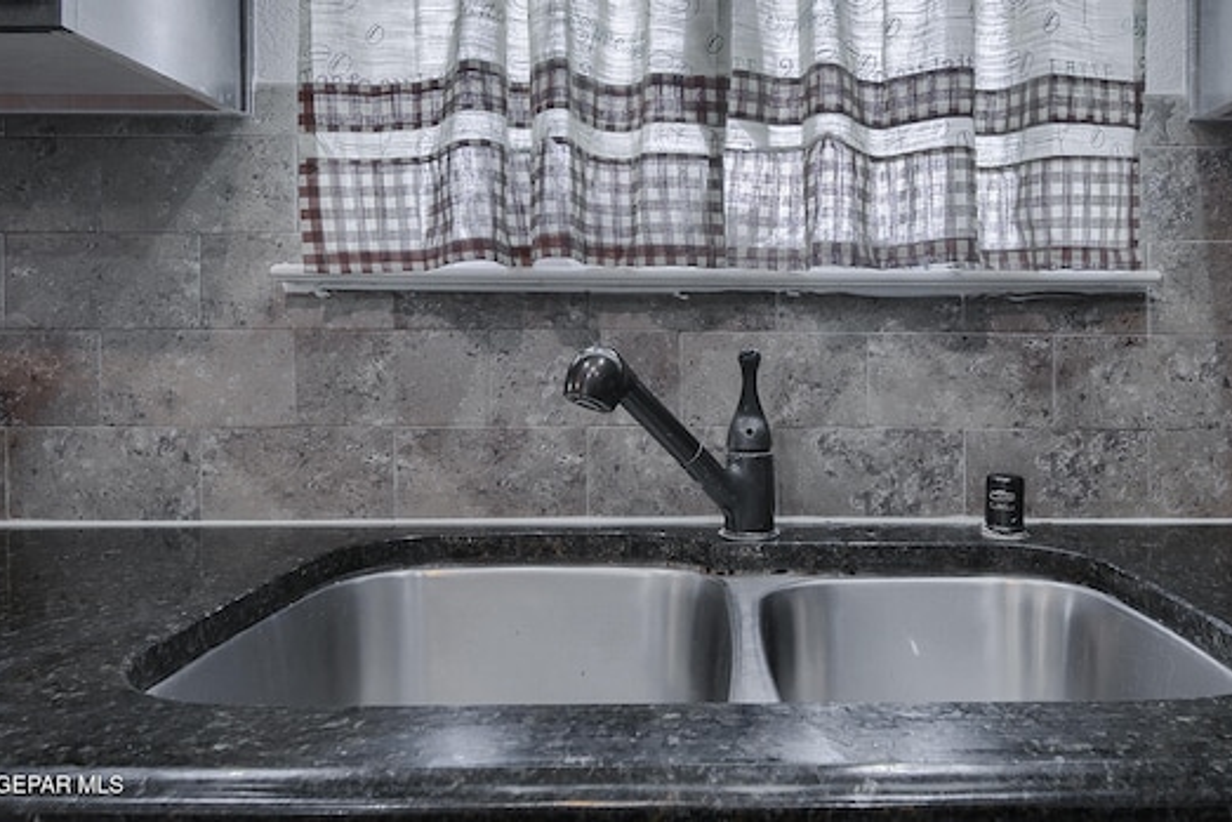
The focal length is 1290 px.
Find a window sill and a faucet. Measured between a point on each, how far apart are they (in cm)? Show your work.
Window sill: pixel (745, 279), depth ~ 147.5 cm
Faucet: pixel (684, 446), depth ~ 136.3 cm
Gap across the image ~ 20.0 cm
Depth gap = 147.5 - 136.3 = 11.2 cm
Straight-line distance = sqrt(gap across the image**2 + depth gap**2) = sqrt(20.0**2 + 11.2**2) = 22.9 cm
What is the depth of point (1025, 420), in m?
1.52
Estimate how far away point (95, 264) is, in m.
1.49
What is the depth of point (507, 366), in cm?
150.9
